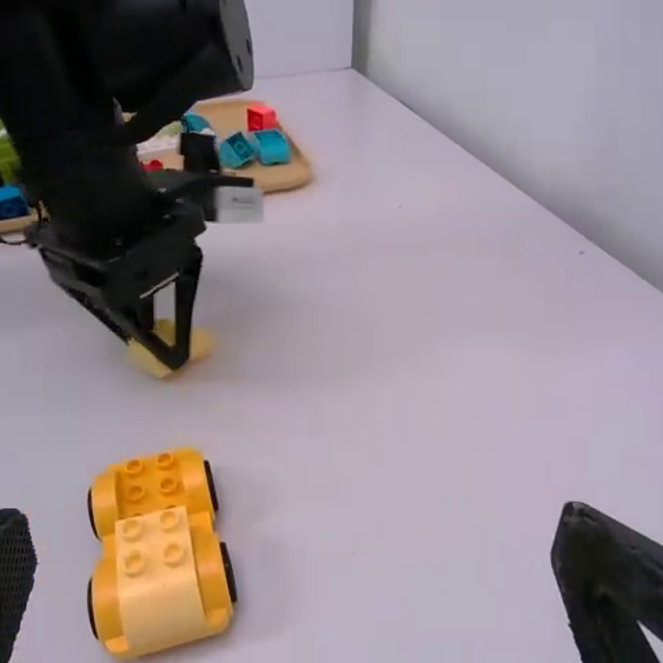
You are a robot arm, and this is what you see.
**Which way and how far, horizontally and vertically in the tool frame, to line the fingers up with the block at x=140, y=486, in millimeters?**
left: 74, down: 110

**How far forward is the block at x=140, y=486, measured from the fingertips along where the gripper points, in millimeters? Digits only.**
137

